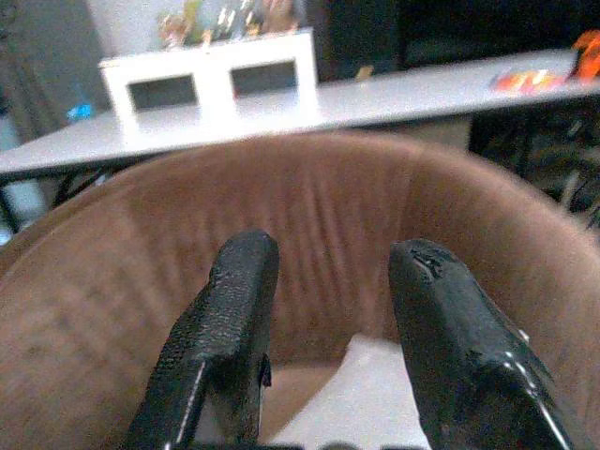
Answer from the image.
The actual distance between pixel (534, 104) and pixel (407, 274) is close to 85.8 centimeters.
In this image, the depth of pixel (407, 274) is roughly 8.4 centimeters.
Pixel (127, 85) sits 122.7 centimeters from the camera.
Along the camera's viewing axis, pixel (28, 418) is 43.7 centimeters out.
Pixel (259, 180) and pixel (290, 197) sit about 5.6 centimeters from each other.
